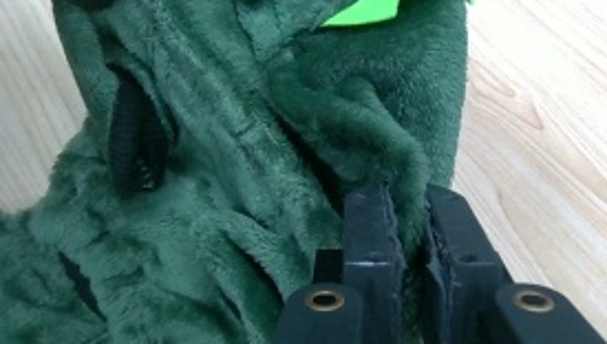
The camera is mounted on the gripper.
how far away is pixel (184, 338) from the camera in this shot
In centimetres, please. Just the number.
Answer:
14.8
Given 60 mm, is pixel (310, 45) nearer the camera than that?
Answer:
no
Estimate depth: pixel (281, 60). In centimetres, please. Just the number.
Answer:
13.0
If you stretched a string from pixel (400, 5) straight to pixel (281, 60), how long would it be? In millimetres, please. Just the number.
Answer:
34
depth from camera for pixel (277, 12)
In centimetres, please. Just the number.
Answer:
13.3
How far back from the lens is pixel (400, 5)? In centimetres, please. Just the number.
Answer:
11.9
